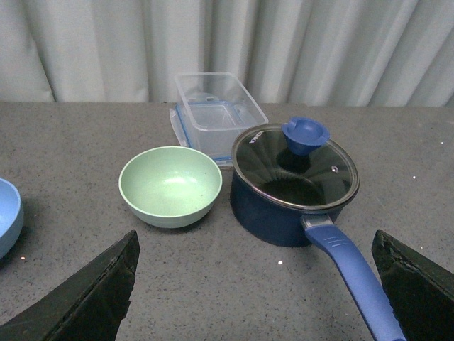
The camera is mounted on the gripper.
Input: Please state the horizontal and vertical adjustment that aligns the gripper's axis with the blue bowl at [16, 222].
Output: 0.238 m left, 0.128 m down
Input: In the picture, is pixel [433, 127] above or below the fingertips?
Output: above
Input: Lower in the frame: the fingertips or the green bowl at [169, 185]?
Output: the fingertips
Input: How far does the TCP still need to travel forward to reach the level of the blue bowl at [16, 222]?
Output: ~0.161 m
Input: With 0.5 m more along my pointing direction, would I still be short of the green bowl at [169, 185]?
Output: no
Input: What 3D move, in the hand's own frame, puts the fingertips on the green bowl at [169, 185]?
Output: 0.097 m left, 0.157 m down, 0.283 m forward
